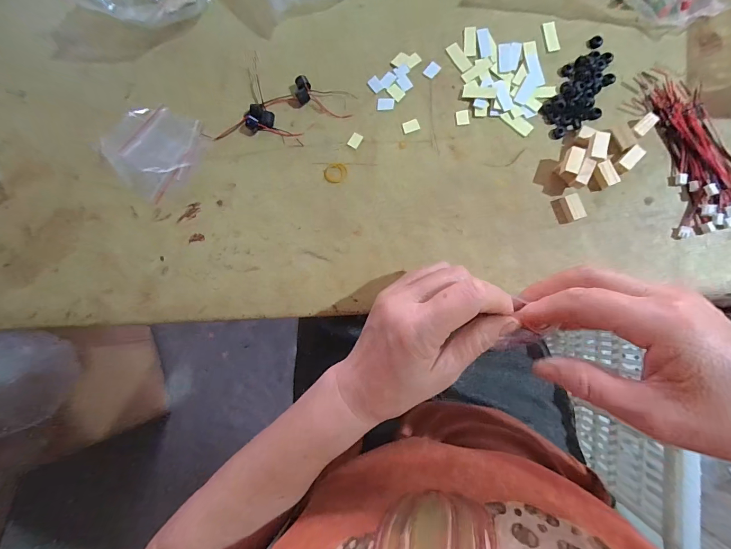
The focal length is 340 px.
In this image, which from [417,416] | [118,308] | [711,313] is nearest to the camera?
[711,313]

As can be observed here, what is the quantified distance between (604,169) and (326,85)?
0.247 meters

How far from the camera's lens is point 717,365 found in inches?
5.94

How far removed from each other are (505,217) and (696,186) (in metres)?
0.147

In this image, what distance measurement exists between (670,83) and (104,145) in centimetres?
49.6

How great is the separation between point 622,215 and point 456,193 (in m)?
0.134

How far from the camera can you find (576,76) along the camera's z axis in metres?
0.291

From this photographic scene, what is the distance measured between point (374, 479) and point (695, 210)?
334 mm

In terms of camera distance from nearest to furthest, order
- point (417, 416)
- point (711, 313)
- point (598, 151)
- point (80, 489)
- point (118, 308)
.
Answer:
point (711, 313) < point (598, 151) < point (118, 308) < point (417, 416) < point (80, 489)

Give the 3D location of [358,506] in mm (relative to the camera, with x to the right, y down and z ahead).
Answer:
(-5, 169, 250)

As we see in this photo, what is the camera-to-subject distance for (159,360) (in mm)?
1050

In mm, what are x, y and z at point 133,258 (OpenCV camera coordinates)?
(-208, -14, 307)

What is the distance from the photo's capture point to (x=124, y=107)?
0.322 meters

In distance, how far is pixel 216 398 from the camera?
3.499ft

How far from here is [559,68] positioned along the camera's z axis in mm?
296

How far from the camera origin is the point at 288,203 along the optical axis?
303 millimetres

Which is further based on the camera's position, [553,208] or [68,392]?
[68,392]

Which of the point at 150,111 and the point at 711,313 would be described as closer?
the point at 711,313

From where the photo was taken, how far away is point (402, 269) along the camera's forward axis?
11.22 inches

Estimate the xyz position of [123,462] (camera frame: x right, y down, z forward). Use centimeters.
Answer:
(-62.5, 48.4, 88.3)

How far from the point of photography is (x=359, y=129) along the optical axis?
30.8cm

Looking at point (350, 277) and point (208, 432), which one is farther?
point (208, 432)

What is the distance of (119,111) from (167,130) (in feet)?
0.149
